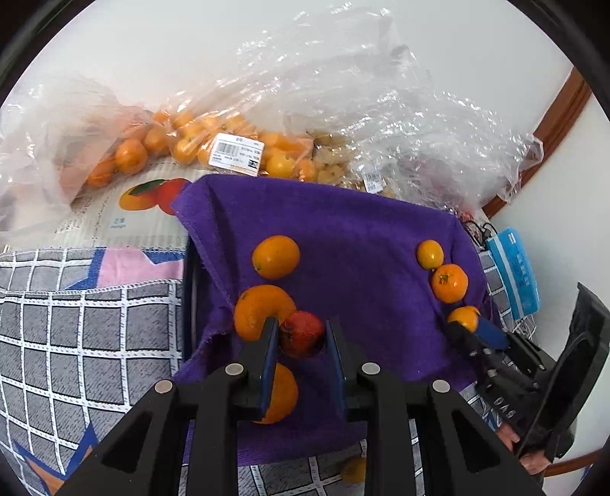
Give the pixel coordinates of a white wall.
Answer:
(153,50)

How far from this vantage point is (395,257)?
0.237m

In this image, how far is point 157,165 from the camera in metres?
0.212

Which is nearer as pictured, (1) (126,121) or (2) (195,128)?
(1) (126,121)

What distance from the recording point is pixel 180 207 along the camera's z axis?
15.4 centimetres

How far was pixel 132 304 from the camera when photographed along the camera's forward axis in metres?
0.138

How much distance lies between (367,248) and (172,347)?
0.641ft

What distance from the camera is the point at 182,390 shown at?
67 mm

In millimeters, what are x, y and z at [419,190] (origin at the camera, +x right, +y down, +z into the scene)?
(149, -93, 257)

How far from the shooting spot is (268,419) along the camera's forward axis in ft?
0.369

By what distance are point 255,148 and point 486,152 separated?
26.1cm

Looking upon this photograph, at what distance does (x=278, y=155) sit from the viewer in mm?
218

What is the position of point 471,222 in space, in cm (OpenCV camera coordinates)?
(29.2, -7.2, 32.1)

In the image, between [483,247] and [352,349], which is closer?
[352,349]

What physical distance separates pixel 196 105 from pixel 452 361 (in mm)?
383

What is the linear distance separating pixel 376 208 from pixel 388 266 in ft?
0.204

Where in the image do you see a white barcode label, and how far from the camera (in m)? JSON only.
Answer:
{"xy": [236, 155], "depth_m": 0.210}

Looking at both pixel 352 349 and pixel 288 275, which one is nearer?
pixel 352 349

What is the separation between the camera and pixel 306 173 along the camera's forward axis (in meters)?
0.238

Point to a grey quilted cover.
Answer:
(88, 343)
